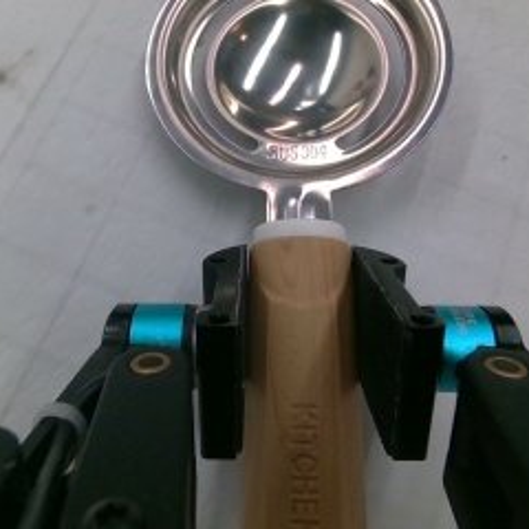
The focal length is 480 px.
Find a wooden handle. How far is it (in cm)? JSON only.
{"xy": [303, 430], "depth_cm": 7.7}
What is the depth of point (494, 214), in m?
0.12
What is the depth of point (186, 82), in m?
0.11
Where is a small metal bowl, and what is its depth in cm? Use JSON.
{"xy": [296, 82], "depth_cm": 10.8}
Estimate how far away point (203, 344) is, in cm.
6.8
